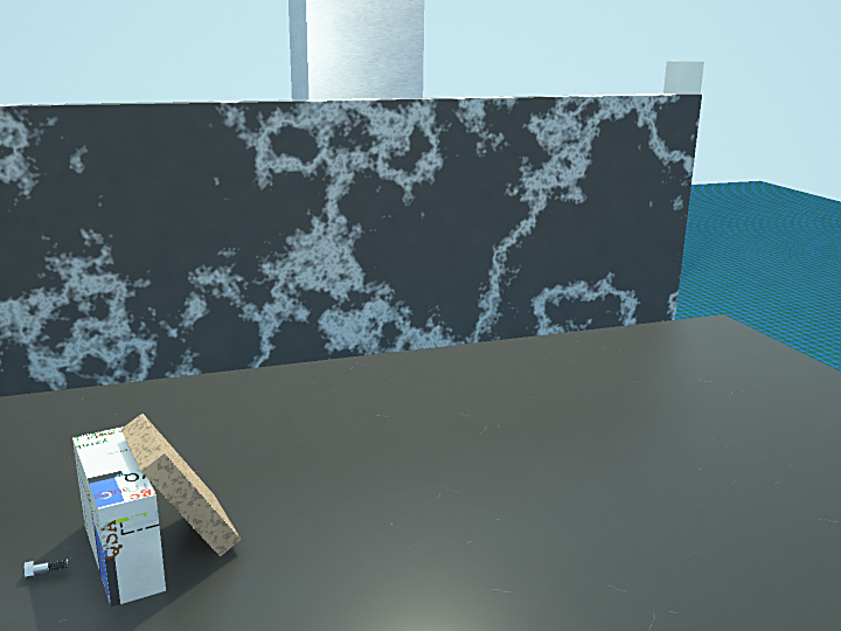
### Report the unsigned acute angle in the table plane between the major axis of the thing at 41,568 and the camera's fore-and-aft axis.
~69°

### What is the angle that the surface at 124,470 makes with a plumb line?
~90°

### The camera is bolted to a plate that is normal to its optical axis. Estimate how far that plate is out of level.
~71°

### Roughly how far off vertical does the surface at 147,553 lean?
~0°

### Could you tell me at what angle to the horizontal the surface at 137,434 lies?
~30°

